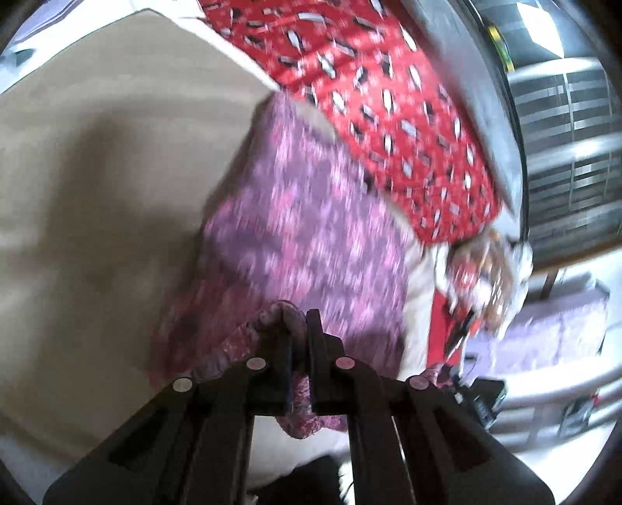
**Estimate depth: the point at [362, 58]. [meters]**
0.316 meters

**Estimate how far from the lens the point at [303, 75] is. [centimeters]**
37.1 centimeters

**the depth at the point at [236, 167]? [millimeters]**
224 millimeters

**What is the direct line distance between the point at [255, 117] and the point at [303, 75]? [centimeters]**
23.0 centimeters

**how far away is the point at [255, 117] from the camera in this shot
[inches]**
9.8 inches

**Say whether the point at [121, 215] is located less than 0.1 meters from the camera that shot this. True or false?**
false

